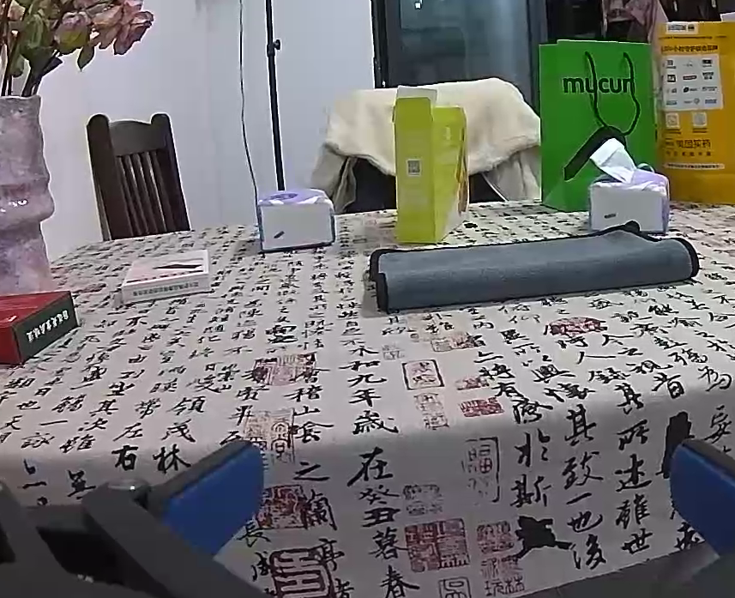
| grey towel position in the image | (530,272) |
| yellow-green carton position in the image | (430,176) |
| the red box distance to camera | 18.8 inches. |
